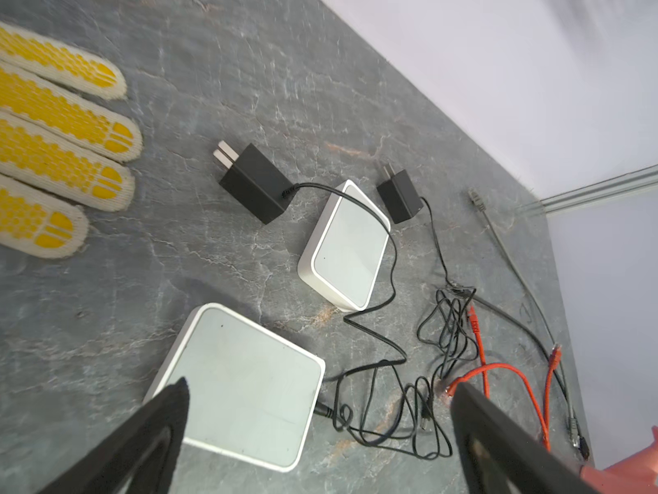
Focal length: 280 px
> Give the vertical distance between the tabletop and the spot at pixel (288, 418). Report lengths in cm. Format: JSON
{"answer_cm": 1.9}
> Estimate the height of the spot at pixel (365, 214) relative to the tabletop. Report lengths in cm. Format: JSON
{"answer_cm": 2.2}
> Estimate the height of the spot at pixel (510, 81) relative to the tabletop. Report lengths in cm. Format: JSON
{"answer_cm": 8.6}
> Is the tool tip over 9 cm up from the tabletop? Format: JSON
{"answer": true}
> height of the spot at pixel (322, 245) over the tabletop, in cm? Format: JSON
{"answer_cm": 2.2}
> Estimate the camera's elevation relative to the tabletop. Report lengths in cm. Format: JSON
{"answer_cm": 20.6}
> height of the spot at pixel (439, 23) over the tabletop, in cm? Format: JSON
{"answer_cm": 6.6}
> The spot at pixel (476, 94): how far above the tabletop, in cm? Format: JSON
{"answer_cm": 4.2}
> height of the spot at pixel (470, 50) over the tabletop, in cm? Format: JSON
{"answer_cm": 7.2}
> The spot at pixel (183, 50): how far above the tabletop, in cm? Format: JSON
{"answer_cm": 0.0}
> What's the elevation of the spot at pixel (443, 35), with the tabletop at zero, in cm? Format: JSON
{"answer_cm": 5.9}
